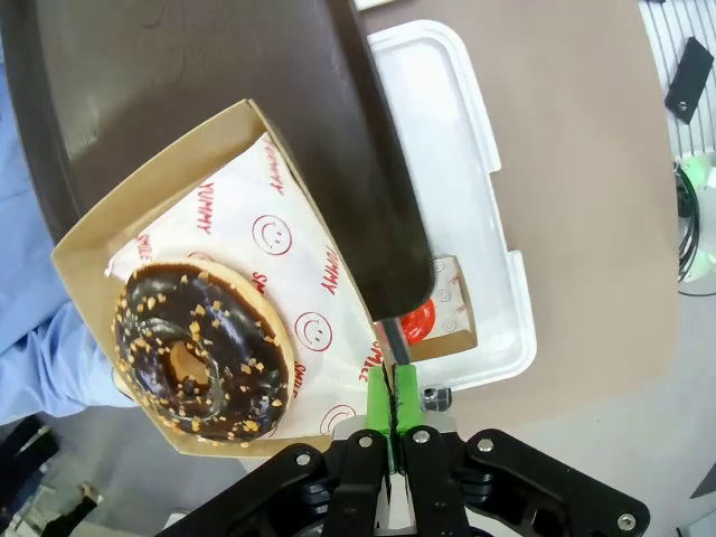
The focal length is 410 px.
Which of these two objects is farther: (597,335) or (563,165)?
(597,335)

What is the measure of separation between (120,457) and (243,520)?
3098 millimetres

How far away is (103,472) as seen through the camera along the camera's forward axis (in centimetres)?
252.3

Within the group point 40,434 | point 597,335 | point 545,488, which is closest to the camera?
point 545,488

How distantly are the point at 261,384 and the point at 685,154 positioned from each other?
0.744 metres

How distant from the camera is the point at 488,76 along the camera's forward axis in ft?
1.297

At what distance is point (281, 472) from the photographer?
0.098 m

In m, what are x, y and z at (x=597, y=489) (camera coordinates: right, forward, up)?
(0.060, 0.079, -0.054)

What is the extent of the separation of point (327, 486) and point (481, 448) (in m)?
0.044

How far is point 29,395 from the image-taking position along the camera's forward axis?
37.1cm

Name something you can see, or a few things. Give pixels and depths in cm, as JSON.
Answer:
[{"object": "box", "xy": [168, 196], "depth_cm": 16.0}, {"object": "donut", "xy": [200, 347], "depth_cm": 15.3}]

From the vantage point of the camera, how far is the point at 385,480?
0.097 m

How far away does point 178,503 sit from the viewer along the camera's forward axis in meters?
2.504

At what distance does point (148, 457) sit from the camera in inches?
90.44

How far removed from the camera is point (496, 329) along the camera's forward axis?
1.694ft

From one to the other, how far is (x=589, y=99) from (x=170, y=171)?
45.0cm

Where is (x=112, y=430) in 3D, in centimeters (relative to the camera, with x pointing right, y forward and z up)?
(-164.1, 223.5, -104.4)

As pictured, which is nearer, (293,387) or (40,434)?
(293,387)
